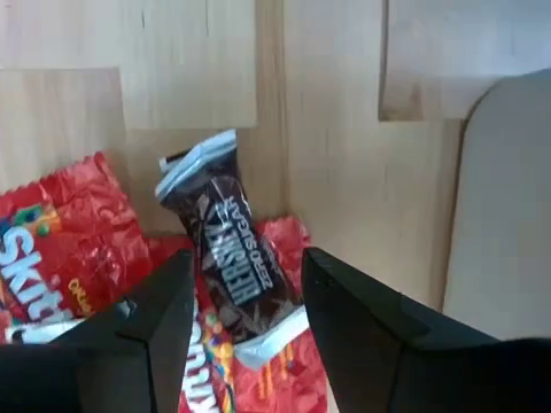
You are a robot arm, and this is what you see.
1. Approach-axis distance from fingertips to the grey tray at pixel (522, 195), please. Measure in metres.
0.010m.
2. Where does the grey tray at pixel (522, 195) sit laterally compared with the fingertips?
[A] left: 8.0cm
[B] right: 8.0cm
[B]
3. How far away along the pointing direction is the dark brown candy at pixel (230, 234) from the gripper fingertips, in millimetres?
9mm.
